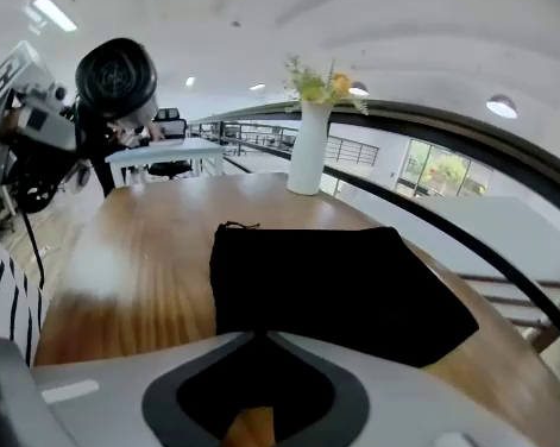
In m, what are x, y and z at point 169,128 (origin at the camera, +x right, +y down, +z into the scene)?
(-1.307, -1.188, 1.853)

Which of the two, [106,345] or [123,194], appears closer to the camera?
[106,345]

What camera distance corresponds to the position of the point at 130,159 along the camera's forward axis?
90.3cm

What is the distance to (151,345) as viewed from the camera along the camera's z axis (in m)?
0.110

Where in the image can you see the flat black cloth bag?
[343,285]

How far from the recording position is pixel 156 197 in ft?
1.251

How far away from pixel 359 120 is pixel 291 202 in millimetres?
324

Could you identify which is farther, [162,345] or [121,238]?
[121,238]

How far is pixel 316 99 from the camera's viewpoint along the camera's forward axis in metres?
0.385

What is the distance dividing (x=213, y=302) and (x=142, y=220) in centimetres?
24.4

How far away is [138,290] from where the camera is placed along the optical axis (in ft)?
0.508

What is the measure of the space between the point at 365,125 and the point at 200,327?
0.593 meters

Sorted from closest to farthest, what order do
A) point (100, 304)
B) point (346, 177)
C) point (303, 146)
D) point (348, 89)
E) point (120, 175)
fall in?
point (100, 304) → point (348, 89) → point (303, 146) → point (346, 177) → point (120, 175)

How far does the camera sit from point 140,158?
0.948 metres

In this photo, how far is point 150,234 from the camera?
24.9 centimetres

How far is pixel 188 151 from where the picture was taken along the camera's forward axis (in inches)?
43.35

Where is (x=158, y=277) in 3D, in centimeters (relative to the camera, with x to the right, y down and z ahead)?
(-14.2, 6.2, 17.8)

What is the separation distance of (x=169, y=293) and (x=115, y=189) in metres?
0.482
